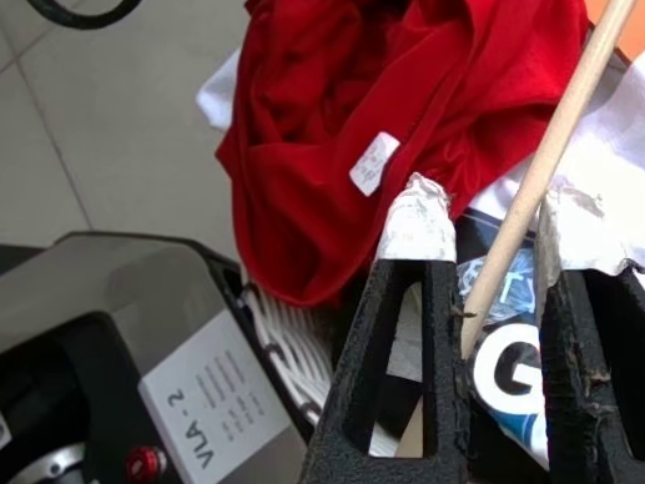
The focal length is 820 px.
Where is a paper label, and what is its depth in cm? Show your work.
Pixel: (215, 408)
Edge pixels: (178, 346), (243, 462)
Apparent size = √((243 - 178)² + (462 - 346)²) = 133 px
True size ≈ 9.8 cm
Distance from the camera = focal length × true size / apparent size = 820 × 9.8 / 133 = 60.4 cm
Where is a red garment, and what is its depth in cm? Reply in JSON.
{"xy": [414, 36], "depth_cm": 39.6}
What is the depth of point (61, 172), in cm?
102.2
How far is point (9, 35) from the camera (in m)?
1.111
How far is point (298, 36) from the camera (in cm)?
40.7
